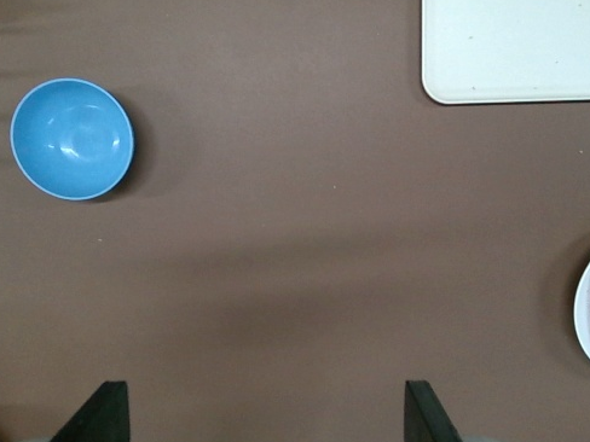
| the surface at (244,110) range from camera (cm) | 56.9 |
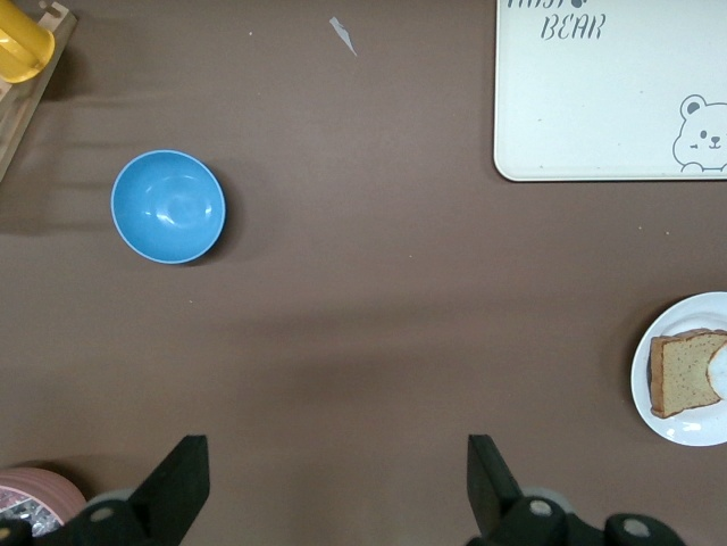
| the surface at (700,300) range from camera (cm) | 59.3 |
